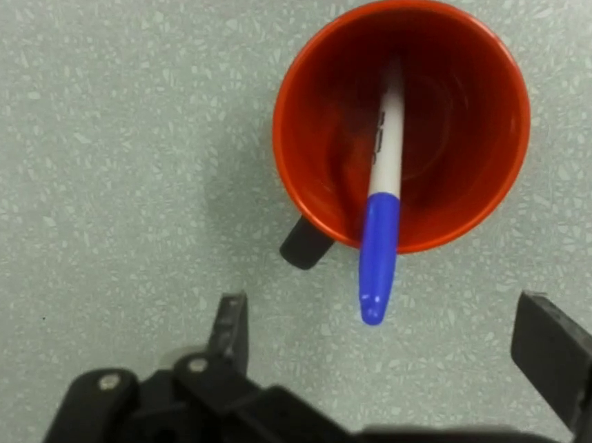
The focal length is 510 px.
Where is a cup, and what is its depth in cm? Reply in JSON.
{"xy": [467, 105], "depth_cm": 22.6}
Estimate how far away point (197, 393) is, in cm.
10.6
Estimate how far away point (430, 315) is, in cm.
28.3
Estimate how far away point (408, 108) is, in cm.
24.8
